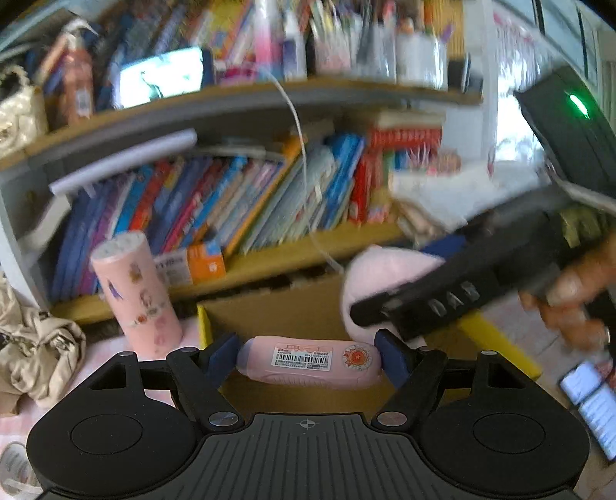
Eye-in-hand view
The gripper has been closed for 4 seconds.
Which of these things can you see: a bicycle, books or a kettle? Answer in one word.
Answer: Books
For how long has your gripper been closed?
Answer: 4 seconds
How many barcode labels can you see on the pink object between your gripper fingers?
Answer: There is one barcode label on it.
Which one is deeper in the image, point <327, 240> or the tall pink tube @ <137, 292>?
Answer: Point <327, 240>.
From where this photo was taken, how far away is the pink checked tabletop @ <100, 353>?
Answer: 0.356 metres.
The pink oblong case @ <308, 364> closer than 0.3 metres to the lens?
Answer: Yes.
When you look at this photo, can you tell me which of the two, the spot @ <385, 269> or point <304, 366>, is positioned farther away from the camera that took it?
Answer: The spot @ <385, 269>.
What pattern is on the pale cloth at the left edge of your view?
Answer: The pale cloth has a brownish floral pattern.
